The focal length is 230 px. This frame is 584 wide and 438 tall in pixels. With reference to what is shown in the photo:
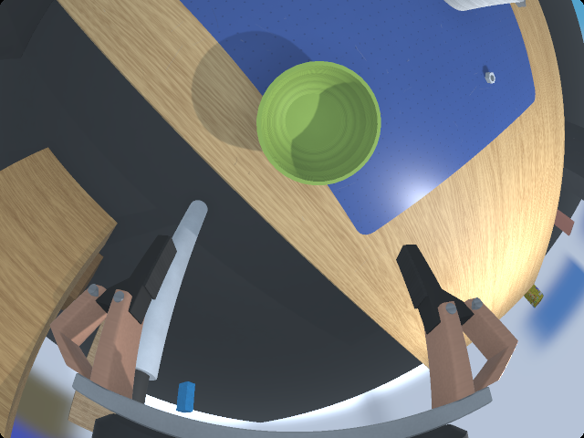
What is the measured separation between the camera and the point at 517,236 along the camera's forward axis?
311 millimetres

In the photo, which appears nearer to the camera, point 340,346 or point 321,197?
point 321,197

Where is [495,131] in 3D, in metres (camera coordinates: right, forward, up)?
(0.259, 0.189, 0.111)

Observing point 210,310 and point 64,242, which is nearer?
point 64,242

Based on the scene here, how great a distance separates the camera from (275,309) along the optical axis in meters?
1.445

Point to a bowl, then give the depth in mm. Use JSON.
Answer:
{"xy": [318, 123], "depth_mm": 168}

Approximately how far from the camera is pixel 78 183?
813 mm

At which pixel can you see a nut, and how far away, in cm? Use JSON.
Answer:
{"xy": [490, 78], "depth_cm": 14.8}

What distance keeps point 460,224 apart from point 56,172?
1.546 meters

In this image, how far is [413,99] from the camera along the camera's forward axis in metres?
0.166

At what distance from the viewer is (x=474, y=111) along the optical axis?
175 mm

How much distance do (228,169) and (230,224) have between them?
93.1 centimetres

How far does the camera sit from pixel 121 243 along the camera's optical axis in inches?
40.81

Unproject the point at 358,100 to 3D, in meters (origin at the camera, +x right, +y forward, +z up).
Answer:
(0.050, 0.149, 0.089)

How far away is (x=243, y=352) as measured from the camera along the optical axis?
172.2 centimetres

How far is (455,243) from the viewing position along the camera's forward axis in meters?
0.271

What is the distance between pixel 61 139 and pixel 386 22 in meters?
1.423

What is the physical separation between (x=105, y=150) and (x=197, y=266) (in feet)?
2.638

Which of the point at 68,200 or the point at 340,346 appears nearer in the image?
the point at 68,200
